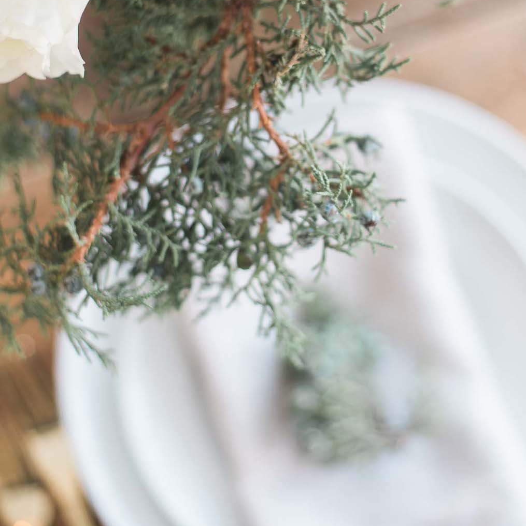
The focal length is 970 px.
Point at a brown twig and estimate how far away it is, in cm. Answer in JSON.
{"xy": [127, 171], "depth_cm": 41.1}
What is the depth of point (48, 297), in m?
0.411
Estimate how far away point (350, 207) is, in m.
0.396
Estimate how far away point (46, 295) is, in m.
0.410
